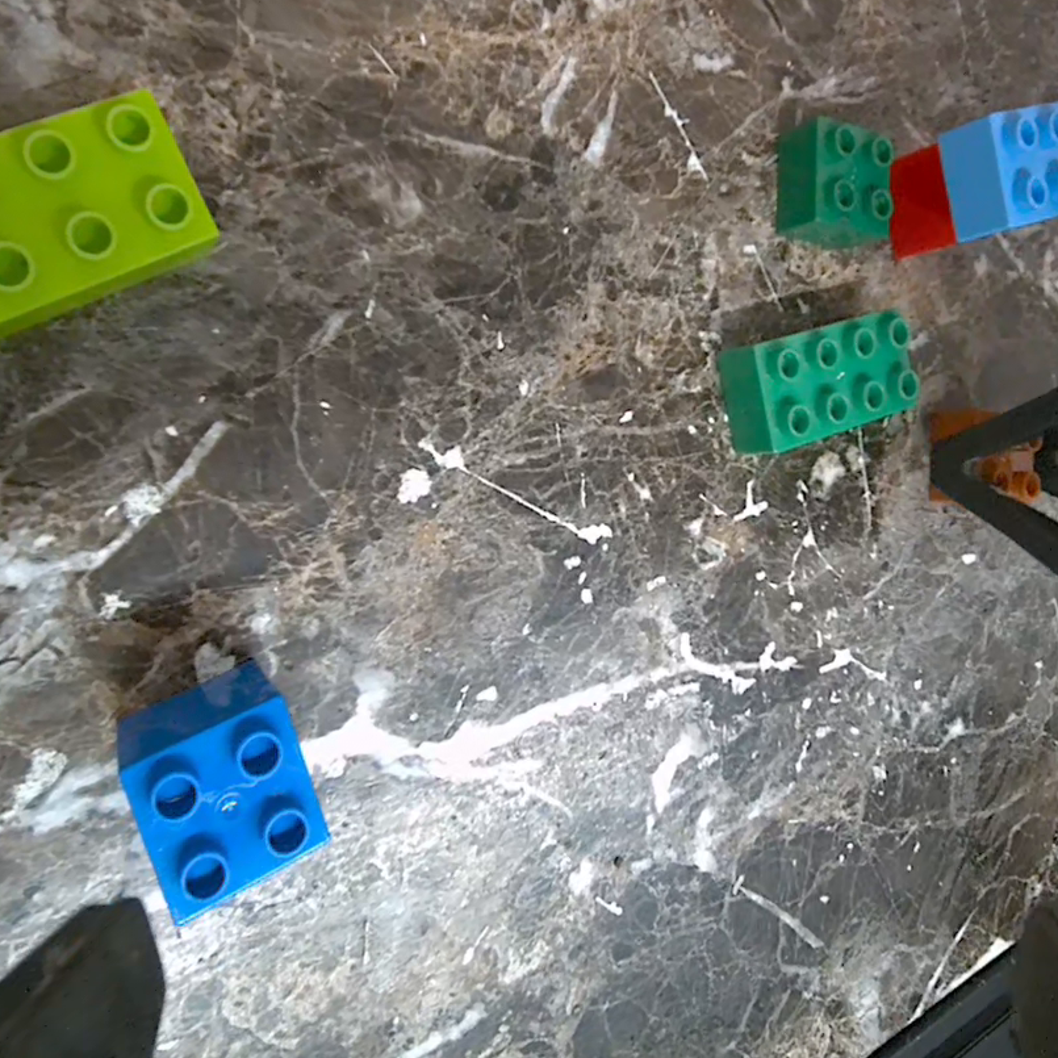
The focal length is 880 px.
> Depth comparison between the green square at (835, 180) and the lime brick at (17, 222): which is farther?
the green square
> Range to the blue brick at (1032, 161) in inches? No need to be exact.
10in
> Tell me the distance between the red brick at (920, 203) and the blue square at (221, 787). Use inches. No need to be exact.
10in
